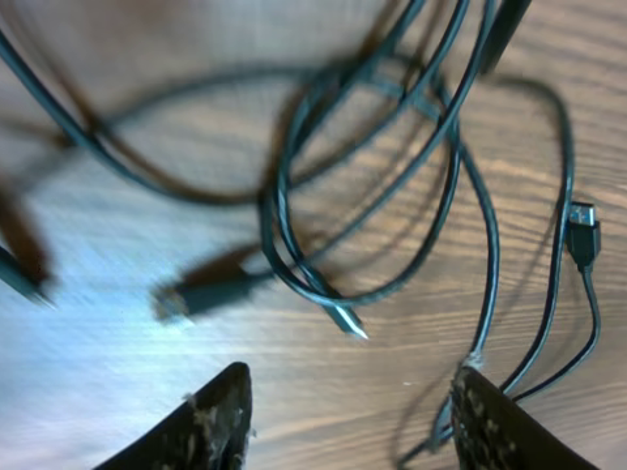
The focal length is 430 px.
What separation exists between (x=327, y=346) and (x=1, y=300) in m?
0.137

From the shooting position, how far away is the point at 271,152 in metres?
0.167

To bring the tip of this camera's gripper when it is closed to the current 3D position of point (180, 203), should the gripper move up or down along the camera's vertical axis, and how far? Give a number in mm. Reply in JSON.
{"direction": "up", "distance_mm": 46}

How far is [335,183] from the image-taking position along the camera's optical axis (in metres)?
0.180

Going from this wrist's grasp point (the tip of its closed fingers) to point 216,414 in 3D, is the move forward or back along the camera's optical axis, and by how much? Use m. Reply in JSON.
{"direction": "back", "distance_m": 0.021}

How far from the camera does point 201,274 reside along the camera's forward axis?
183 mm

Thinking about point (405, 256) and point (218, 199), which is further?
point (405, 256)

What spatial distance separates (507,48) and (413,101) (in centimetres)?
4.8

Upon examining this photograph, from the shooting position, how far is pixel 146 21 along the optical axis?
13.8 cm

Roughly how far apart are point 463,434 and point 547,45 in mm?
172

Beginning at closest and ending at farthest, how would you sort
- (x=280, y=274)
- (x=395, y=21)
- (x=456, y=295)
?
1. (x=395, y=21)
2. (x=280, y=274)
3. (x=456, y=295)

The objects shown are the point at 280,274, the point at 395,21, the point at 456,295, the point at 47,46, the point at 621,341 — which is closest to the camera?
the point at 47,46

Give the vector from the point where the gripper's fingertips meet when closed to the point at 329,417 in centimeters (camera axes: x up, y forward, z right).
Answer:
(-7.2, 15.2, 0.1)

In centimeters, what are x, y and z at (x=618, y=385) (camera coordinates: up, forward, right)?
(-13.0, 33.6, 26.1)

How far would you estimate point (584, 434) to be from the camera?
1.176 ft

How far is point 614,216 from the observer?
239mm

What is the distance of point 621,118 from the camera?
0.206m

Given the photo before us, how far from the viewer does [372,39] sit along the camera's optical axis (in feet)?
0.516

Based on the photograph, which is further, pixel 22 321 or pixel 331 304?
pixel 331 304

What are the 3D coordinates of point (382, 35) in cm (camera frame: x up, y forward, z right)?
(7.5, 15.7, 2.6)

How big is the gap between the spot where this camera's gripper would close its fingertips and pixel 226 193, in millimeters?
99

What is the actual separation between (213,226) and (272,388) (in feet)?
0.323

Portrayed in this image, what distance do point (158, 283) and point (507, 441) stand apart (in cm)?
15.1

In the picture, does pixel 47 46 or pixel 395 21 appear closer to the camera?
pixel 47 46

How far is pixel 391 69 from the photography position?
164 mm

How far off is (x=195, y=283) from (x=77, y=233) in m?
0.047

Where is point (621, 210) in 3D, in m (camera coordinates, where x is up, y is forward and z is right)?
(0.015, 0.238, 0.186)
